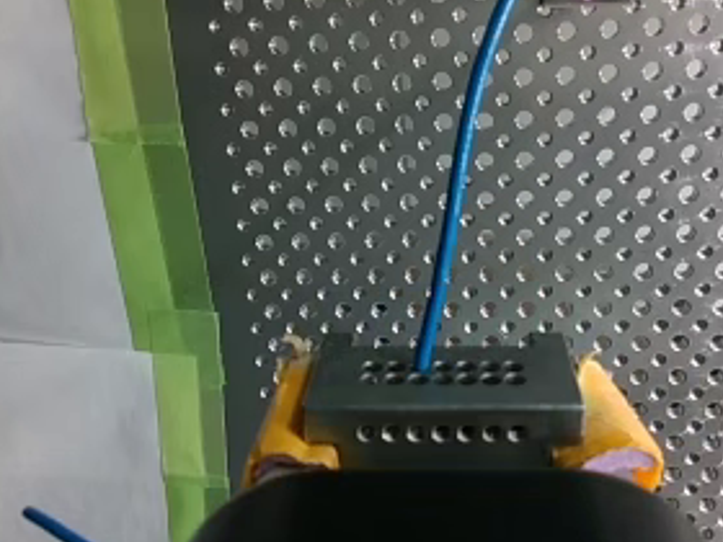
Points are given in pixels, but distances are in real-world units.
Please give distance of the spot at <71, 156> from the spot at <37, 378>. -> 14.0 cm
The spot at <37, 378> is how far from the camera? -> 48.1 cm
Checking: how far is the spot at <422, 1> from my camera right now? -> 37.0 cm
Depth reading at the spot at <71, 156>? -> 42.8 cm
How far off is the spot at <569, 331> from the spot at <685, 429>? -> 8.7 cm
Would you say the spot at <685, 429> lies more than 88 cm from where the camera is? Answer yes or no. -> no
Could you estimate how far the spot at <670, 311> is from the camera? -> 39.6 cm
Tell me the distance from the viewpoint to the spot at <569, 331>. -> 41.0 cm
